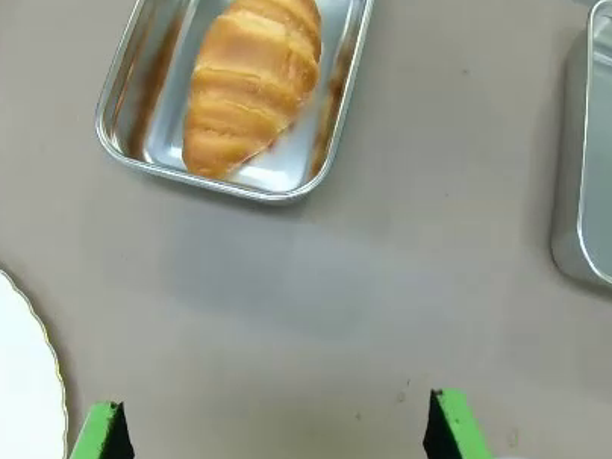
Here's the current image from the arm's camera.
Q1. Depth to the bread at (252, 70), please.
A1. ~291 millimetres

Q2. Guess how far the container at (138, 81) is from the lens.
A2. ~303 millimetres

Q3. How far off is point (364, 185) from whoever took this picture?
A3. ~327 millimetres

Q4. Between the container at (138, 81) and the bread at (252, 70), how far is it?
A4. ~70 millimetres

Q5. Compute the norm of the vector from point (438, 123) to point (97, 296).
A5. ~237 millimetres

